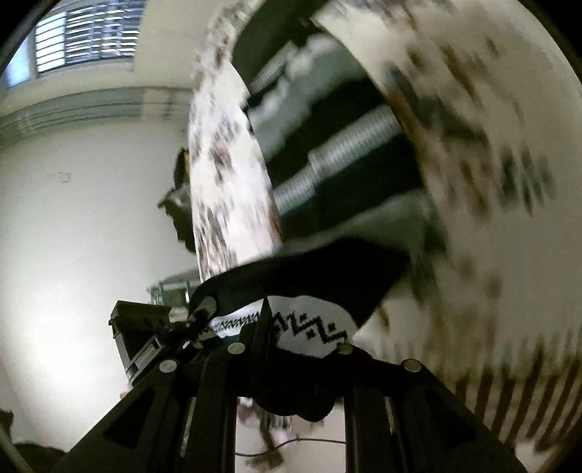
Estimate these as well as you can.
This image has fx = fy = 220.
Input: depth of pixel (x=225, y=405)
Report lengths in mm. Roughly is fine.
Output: 50
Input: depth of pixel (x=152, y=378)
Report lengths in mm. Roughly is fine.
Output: 58
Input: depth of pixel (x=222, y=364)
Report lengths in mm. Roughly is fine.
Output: 66
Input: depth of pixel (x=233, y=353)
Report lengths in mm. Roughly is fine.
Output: 72
